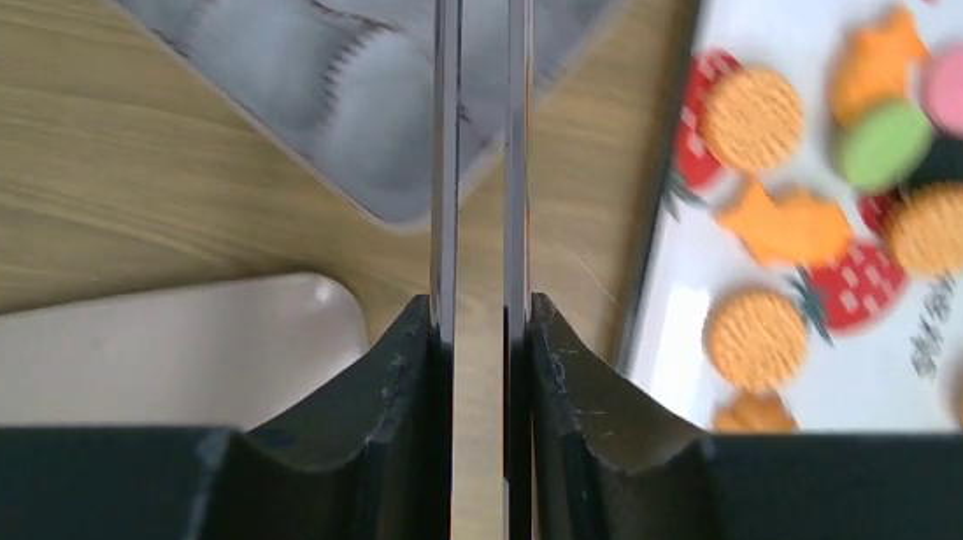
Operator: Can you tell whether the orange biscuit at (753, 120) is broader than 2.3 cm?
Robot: yes
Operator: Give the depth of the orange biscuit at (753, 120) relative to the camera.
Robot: 31.5 cm
